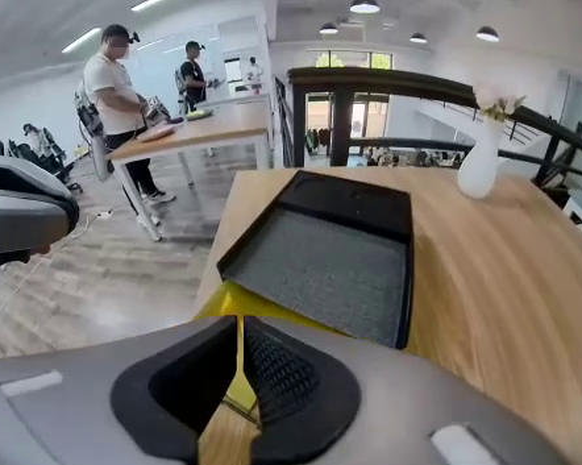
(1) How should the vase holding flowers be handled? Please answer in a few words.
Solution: Gently, keeping it upright.
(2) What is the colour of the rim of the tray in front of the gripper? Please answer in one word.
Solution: Black
(3) Give me the range from the camera to the spot at pixel (262, 174). Measure in cm. Round it. Leave out the unit.
Solution: 54
(4) Can you tell me which is farther away, the spot at pixel (138, 270) or the spot at pixel (144, 232)?
Solution: spot at pixel (144, 232)
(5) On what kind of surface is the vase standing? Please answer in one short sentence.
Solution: The vase is standing on a light wooden tabletop.
(6) Guess how far the box at (327, 257) is from the lens. Measure in cm. Round it. Leave out the unit.
Solution: 25
